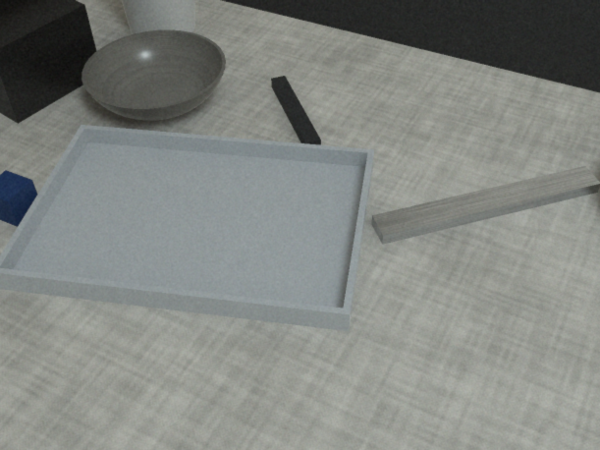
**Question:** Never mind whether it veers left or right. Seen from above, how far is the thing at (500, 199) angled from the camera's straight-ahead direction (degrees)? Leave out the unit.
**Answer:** 74

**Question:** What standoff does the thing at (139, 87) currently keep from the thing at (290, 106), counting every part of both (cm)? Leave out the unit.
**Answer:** 4.6

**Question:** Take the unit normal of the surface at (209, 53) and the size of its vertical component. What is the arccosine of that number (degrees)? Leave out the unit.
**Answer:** 62

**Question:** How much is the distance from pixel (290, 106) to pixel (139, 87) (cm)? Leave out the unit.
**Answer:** 14.7

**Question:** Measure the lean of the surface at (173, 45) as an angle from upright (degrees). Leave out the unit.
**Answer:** 33

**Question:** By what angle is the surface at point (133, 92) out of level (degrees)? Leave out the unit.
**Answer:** 0

